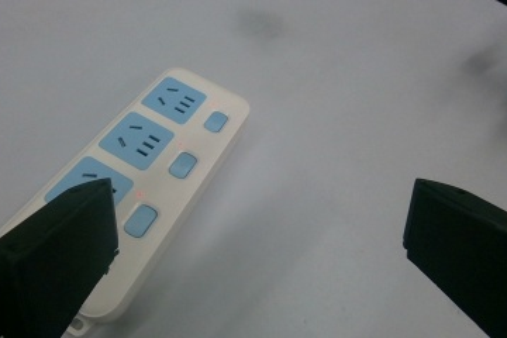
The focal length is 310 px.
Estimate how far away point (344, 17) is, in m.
0.364
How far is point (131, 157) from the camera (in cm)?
18.2
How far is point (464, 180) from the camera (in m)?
0.263
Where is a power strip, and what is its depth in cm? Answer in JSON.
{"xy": [161, 148], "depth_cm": 19.0}
